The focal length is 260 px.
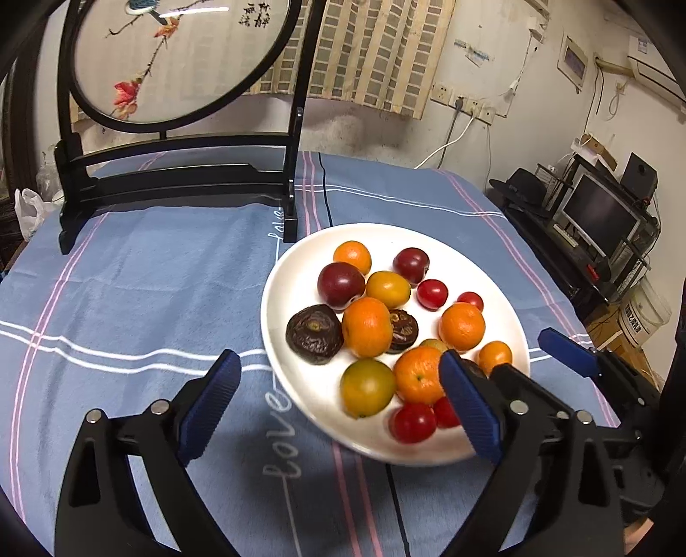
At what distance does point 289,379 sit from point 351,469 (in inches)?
3.04

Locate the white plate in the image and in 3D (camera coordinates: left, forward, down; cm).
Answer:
(427, 241), at (-10.6, 30.2, -4.8)

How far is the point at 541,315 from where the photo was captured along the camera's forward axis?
290 mm

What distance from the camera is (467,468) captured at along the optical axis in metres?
0.150

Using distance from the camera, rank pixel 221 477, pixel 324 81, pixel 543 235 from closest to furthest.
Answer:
pixel 221 477
pixel 324 81
pixel 543 235

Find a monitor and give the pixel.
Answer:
(600, 218)

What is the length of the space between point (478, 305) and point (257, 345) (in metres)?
0.214

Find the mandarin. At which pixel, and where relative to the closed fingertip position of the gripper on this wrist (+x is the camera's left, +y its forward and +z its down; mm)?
[367, 327], offset (-19, 40, -5)

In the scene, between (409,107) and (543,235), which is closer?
(409,107)

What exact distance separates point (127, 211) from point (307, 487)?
1.311ft

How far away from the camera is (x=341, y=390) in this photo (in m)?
0.160

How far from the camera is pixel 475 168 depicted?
3.412 feet

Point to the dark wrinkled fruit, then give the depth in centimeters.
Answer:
(314, 329), 18.9 centimeters

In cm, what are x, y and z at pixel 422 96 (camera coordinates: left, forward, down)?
(-28.3, 69.4, -62.5)

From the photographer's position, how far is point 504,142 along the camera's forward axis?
0.953 m

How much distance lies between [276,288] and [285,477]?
0.145 m

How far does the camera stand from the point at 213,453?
0.132 m

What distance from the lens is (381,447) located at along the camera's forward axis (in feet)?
0.452

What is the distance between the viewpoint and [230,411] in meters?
0.157

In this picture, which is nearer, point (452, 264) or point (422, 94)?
point (452, 264)

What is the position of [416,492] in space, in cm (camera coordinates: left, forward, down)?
(-5.4, 13.6, 14.9)

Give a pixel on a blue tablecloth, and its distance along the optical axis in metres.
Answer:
[149, 278], 0.220 metres
